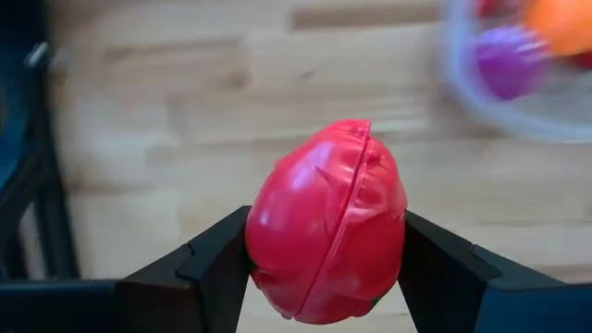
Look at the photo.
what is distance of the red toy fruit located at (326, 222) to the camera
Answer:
79 mm.
